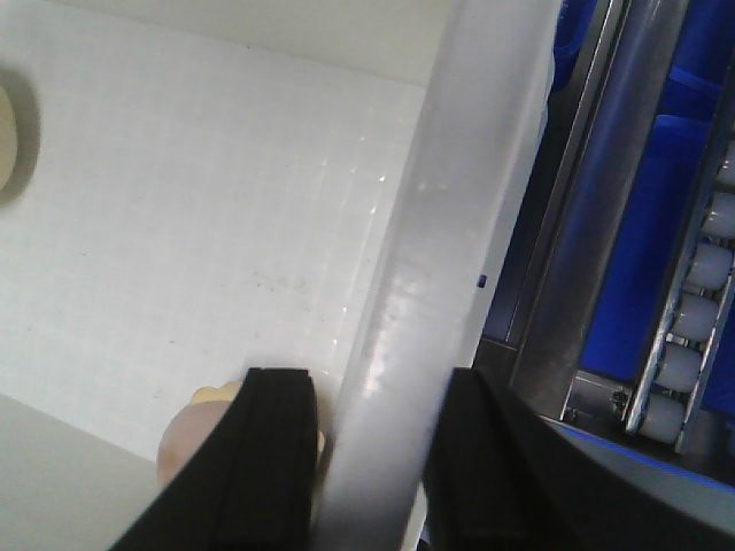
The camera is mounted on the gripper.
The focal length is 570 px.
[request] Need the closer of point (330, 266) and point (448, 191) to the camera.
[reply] Point (448, 191).
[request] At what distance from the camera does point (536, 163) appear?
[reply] 31.5 centimeters.
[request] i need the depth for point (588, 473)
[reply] 7.6 centimeters.
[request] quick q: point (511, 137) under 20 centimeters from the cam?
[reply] Yes.
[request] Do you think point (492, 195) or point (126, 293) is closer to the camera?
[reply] Point (492, 195).
